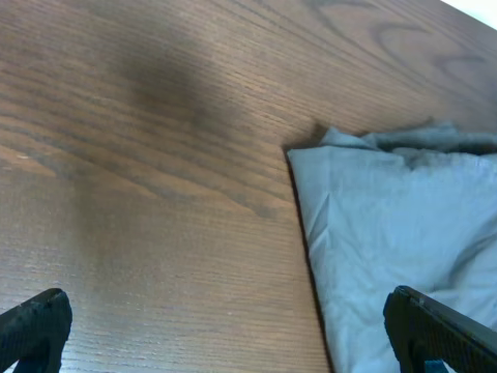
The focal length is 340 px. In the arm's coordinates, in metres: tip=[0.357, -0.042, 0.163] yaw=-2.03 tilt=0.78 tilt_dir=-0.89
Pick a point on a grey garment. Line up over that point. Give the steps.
Grey garment: at (430, 218)
Spot straight below the gripper: (138, 281)
Offset right in the image: about 0.299 m
Offset up in the image: about 0.063 m
Image right, in the arm's axes = (cos(yaw), sin(yaw)) = (cos(-2.03), sin(-2.03)) = (-0.443, -0.896)
Image up, in the arm's axes = (-sin(yaw), cos(yaw)) = (0.896, -0.443)
Move = offset right * image right + offset up * image up = 0.299 * (-0.443, -0.896) + 0.063 * (0.896, -0.443) = (-0.076, -0.296) m
New position = tip + move = (0.357, -0.042) + (-0.076, -0.296) = (0.281, -0.338) m
Distance to move = sqrt((-0.076)^2 + (-0.296)^2) = 0.306 m
Already lined up (within 0.02 m)? 0.306 >= 0.02, so no
